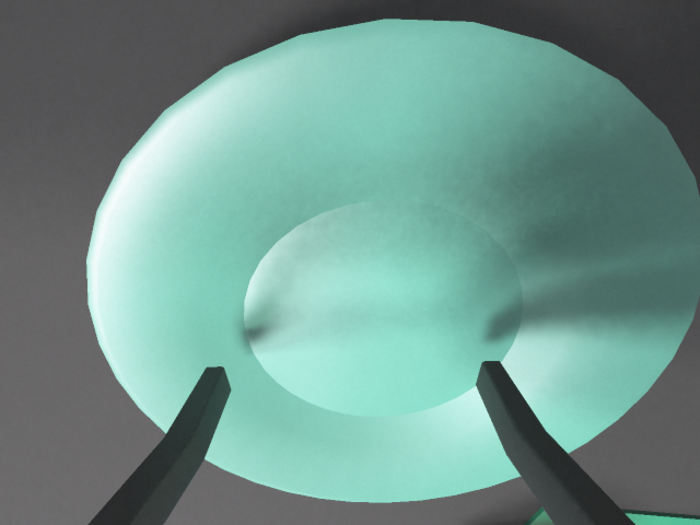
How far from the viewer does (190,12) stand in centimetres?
7.3

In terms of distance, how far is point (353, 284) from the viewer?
0.348 feet

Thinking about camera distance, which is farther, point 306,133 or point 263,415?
point 263,415

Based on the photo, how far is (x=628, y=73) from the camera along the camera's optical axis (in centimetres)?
7.8

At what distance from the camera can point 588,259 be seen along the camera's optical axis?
9.1 centimetres

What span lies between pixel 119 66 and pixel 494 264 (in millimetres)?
122

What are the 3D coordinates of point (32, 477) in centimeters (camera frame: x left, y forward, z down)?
(18.9, 17.9, 12.8)

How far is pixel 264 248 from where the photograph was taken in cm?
9.8

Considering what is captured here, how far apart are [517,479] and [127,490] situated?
0.20 meters

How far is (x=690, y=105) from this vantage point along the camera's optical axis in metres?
0.08

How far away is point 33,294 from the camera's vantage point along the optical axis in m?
0.11

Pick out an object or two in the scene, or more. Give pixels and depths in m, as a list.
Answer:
- plate [396,255]: 0.100 m

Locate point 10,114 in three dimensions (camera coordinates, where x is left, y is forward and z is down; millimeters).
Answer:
(94, 84, -41)

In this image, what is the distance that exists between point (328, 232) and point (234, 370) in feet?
0.23

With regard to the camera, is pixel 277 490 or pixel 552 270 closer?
pixel 552 270

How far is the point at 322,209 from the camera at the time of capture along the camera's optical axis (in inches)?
3.62

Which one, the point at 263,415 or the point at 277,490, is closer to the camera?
the point at 263,415

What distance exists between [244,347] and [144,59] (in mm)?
96
